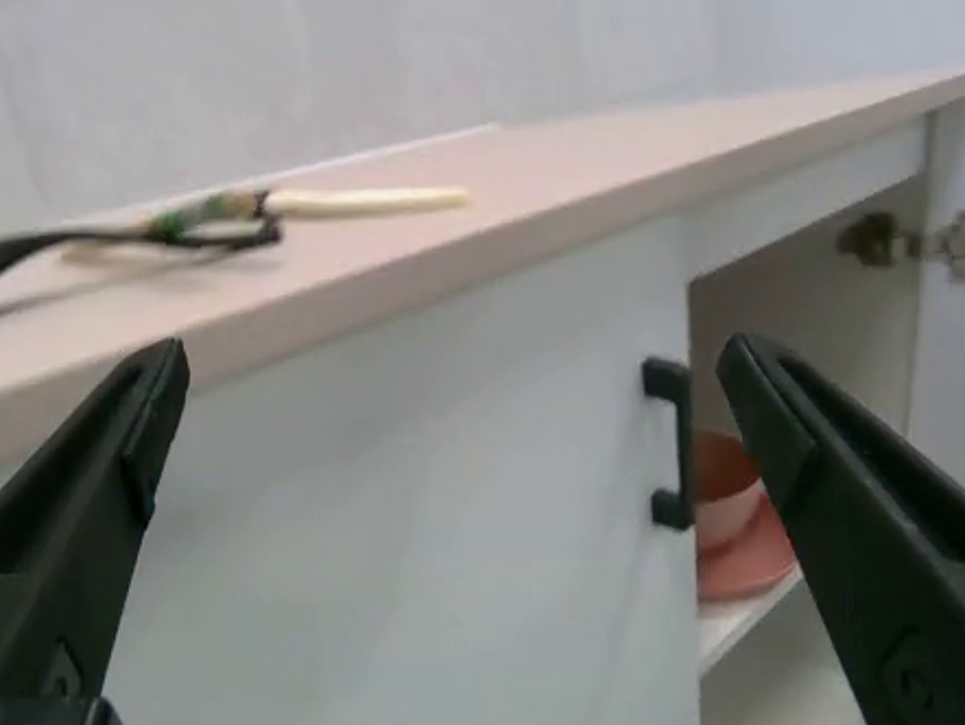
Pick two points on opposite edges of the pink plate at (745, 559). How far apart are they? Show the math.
Real size: about 4.7 cm
Endpoints: (731, 544), (769, 586)
Apparent size = sqrt((769 - 731)^2 + (586 - 544)^2) = 57 px
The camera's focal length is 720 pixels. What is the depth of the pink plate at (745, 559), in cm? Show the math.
Depth = focal length * real size / apparent size = 720 * 4.7 / 57 = 59.4 cm
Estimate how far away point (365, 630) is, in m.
0.251
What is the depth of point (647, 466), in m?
0.350
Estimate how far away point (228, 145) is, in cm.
72.4
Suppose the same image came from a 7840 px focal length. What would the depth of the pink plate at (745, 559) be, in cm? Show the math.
Depth = focal length * real size / apparent size = 7840 * 4.7 / 57 = 646.5 cm
